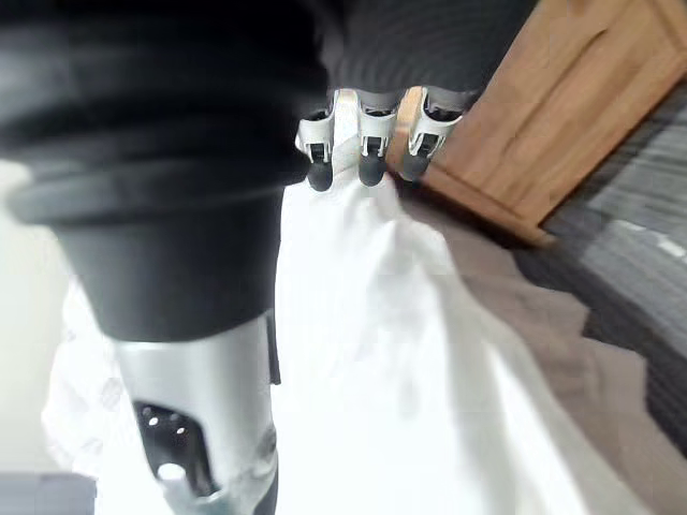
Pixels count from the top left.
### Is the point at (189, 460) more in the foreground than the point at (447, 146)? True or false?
true

